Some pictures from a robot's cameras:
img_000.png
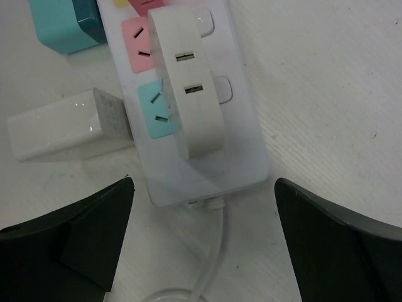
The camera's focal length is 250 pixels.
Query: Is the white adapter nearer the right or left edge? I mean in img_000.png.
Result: left
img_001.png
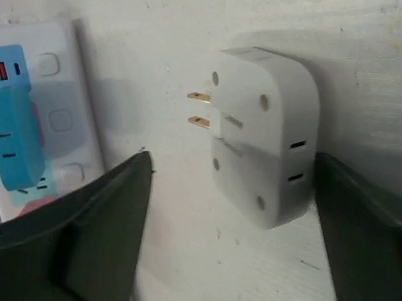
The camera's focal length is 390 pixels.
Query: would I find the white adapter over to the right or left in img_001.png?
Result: right
